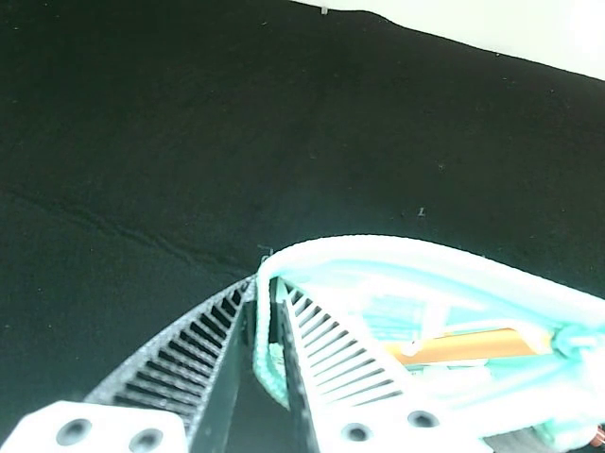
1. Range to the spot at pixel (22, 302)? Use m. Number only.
0.291
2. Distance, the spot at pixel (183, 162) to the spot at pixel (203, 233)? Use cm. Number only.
6.0
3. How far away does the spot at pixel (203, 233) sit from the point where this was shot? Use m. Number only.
0.306
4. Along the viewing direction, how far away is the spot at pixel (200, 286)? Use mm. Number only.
294
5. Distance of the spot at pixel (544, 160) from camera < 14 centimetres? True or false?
false
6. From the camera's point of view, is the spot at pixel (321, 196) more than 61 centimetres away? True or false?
false
